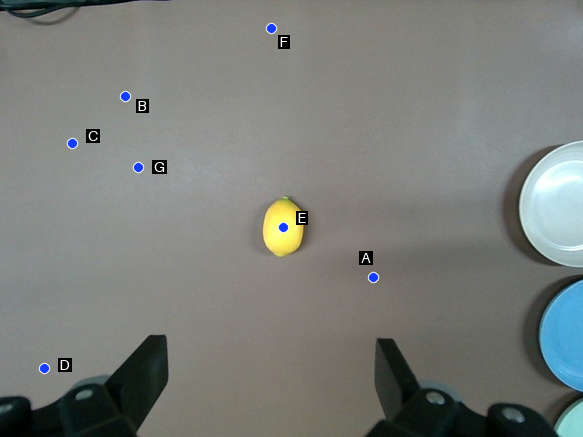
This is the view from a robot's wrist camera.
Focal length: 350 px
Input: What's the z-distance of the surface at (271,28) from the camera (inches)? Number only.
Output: 21.9
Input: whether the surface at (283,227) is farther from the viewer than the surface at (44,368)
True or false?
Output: False
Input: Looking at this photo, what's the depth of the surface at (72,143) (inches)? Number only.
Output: 22.8
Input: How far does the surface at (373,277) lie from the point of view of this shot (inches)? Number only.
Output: 23.0
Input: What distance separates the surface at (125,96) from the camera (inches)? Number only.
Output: 22.5
